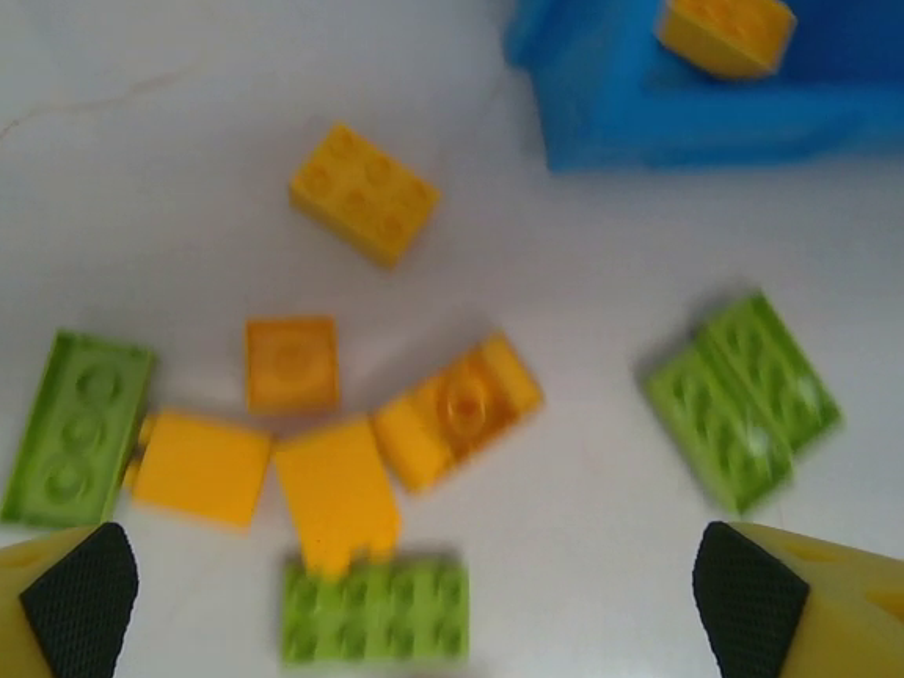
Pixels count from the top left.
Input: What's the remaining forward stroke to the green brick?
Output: approx. 7.5 cm
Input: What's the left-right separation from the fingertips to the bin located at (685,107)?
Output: right 9.4 cm
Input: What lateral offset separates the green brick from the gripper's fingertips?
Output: left 1.2 cm
